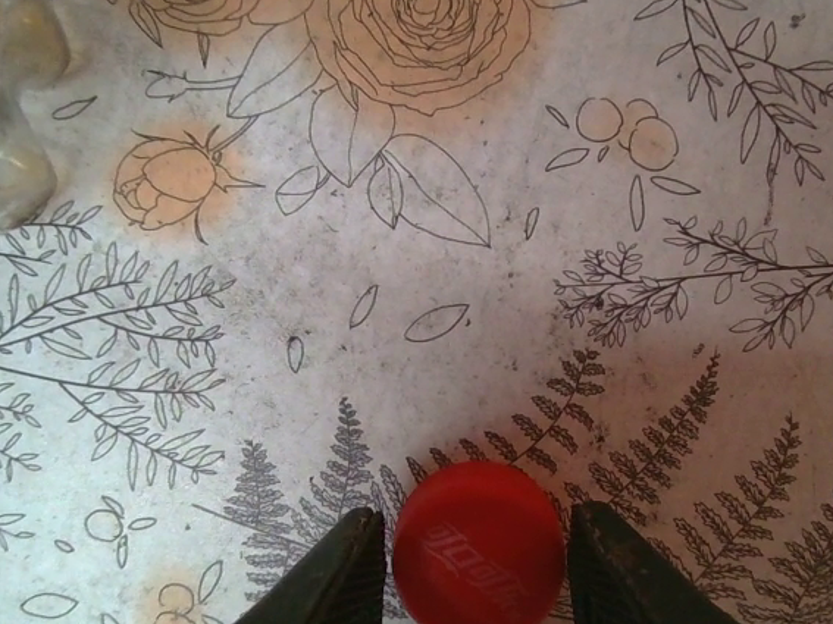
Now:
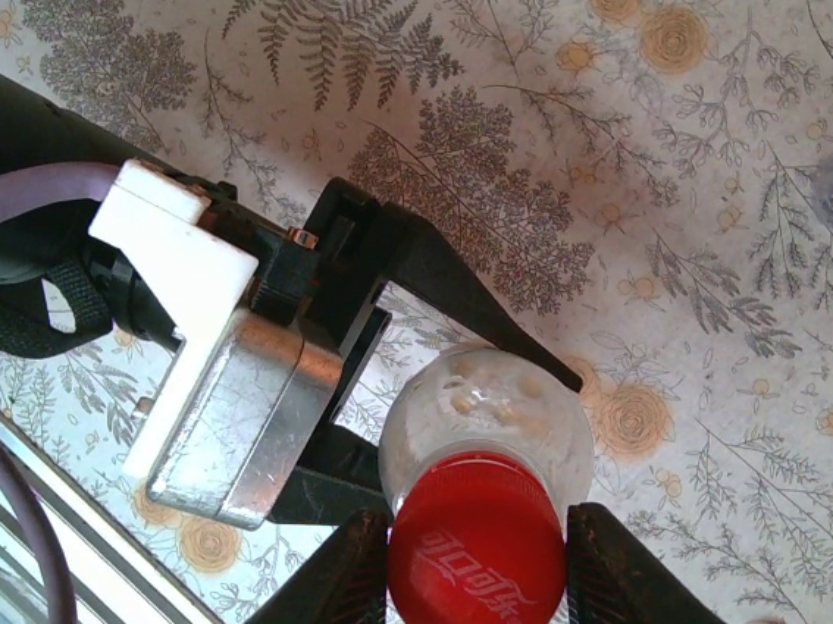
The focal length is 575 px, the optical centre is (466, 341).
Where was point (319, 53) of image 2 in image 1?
out of view
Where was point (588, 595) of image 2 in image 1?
on the gripper
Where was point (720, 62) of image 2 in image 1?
out of view
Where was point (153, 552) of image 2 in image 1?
out of view
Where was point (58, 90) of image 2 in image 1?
out of view
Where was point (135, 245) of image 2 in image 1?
out of view
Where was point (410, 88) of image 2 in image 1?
out of view
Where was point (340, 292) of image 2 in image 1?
out of view
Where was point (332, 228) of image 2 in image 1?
out of view
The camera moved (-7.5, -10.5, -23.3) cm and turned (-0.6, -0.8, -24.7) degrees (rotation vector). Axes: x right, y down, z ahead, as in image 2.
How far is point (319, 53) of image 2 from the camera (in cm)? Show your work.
Match in image 1: out of view, so can't triangulate
Depth by eye ≈ 33.6 cm
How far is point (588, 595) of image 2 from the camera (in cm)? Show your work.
Match in image 1: it moves with the camera, so can't triangulate
Depth by eye ≈ 8.1 cm
